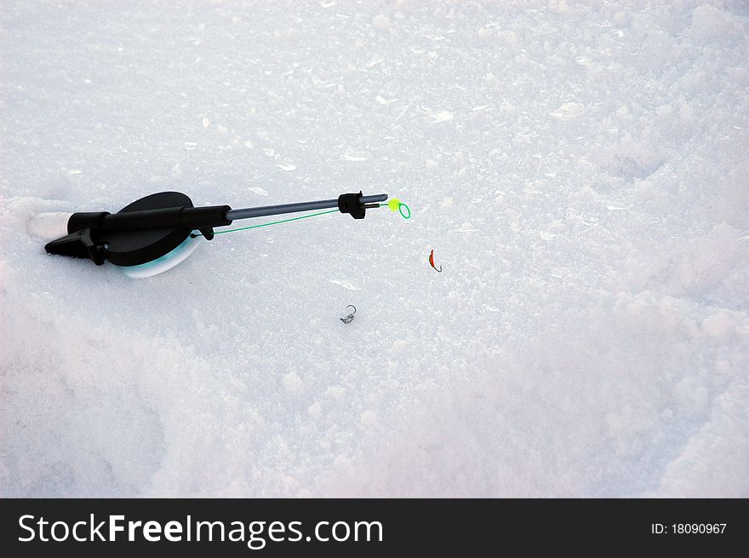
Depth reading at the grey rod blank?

around 1.065 m

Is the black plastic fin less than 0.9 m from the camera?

nope

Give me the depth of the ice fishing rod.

around 1.111 m

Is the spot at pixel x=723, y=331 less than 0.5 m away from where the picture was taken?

nope

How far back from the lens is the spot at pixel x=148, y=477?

around 1.029 m

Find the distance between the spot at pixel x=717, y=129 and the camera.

around 1.180 m

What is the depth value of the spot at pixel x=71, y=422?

around 1.072 m

